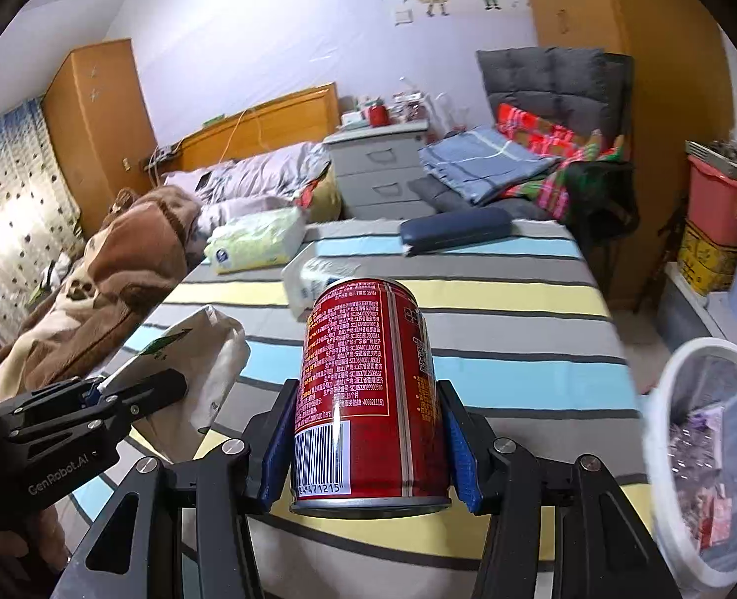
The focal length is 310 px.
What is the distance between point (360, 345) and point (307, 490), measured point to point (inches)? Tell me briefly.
Somewhere around 1.9 inches.

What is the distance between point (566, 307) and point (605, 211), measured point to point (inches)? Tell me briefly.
Somewhere around 24.4 inches.

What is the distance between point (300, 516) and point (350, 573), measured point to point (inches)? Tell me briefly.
Somewhere around 1.9 inches.

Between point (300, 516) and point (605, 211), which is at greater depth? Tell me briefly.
Point (605, 211), by depth.

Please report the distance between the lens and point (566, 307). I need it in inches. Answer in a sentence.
The depth is 9.6 inches.

